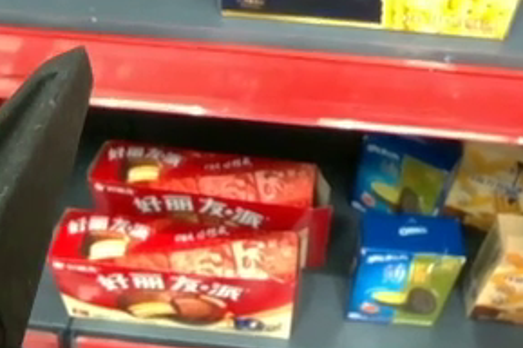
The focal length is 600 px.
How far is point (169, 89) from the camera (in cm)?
28.5
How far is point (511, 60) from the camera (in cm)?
28.0
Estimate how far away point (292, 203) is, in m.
0.518
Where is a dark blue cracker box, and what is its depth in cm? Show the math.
Pixel: (411, 258)
Edges: (355, 264), (458, 274)
Size in pixels = sqrt((458 - 355)**2 + (274 - 264)**2) = 103 px
Actual size ~ 8.3 cm
Depth = focal length * actual size / size in pixels = 600 * 8.3 / 103 = 48.3 cm
